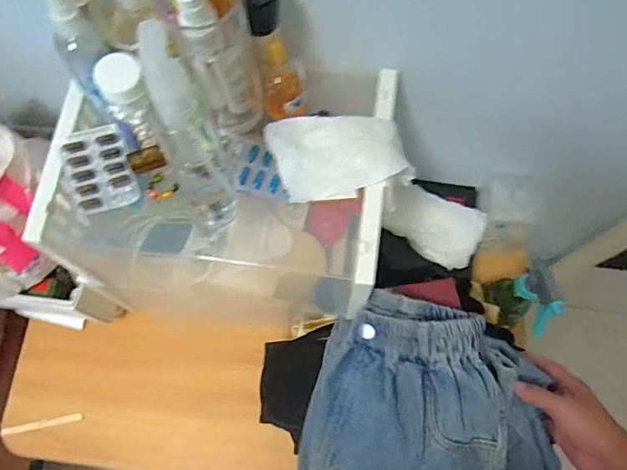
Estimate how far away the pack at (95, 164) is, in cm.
46.7
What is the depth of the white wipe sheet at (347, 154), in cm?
45.0
